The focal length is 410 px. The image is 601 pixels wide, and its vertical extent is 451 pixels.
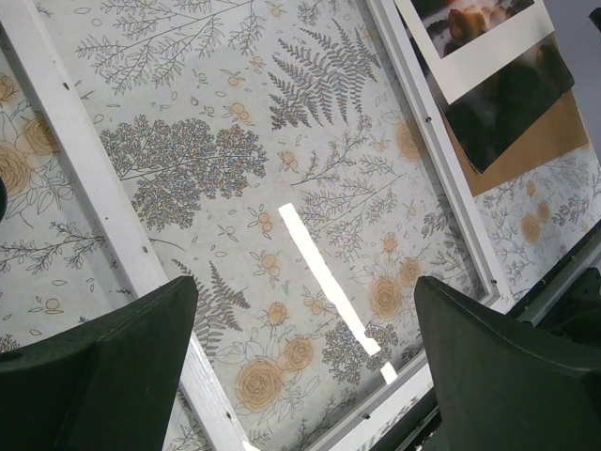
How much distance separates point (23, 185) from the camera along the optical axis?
26.8cm

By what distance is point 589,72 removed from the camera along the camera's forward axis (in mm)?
643

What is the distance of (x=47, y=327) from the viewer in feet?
0.862

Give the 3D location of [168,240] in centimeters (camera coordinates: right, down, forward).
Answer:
(-9.9, 1.1, 30.6)

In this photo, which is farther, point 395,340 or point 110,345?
point 395,340

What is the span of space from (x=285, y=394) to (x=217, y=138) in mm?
218

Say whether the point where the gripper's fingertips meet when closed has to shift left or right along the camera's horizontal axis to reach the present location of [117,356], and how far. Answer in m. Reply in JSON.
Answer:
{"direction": "left", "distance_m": 0.043}

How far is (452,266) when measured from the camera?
1.444ft

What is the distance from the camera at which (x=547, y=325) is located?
497mm

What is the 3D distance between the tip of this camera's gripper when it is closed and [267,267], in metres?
0.193

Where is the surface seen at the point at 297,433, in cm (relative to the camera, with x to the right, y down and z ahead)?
(-0.3, 17.2, 33.1)

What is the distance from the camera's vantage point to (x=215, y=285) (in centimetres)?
31.7

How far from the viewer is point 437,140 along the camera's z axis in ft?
1.384

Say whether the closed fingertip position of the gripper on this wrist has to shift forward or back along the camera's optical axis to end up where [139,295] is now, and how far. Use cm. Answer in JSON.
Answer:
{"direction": "forward", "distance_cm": 12.0}

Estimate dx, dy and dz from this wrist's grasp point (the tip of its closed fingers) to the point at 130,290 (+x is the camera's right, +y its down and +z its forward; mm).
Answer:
(-121, 25, 135)

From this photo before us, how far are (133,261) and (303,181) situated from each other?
0.162m

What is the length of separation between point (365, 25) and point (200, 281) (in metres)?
0.315

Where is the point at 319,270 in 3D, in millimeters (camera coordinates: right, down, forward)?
(17, 40, 363)

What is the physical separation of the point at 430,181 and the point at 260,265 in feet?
0.725

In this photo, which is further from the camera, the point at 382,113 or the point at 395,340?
the point at 382,113

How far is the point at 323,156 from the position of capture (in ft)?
1.247

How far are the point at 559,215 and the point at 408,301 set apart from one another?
1.010 feet

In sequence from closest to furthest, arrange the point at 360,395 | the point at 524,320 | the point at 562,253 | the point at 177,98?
the point at 177,98, the point at 360,395, the point at 524,320, the point at 562,253

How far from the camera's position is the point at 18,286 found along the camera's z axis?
25.9cm

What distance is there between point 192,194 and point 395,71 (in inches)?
9.95

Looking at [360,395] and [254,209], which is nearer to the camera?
[254,209]

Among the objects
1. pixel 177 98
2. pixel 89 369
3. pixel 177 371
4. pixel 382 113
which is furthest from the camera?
pixel 382 113
